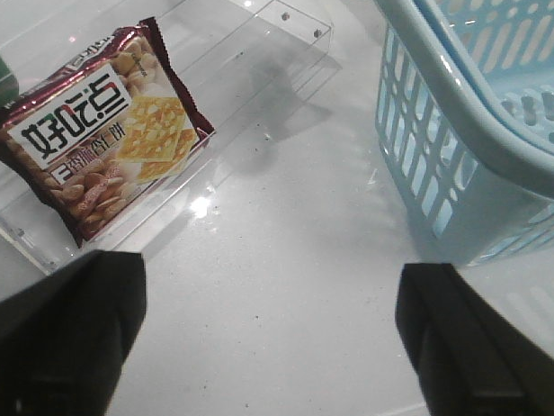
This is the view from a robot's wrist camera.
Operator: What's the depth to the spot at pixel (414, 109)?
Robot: 11.8 in
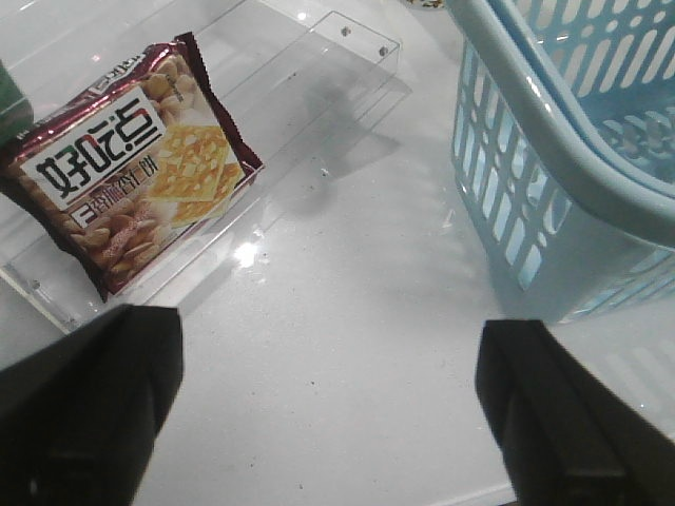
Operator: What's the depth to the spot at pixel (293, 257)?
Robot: 15.1 in
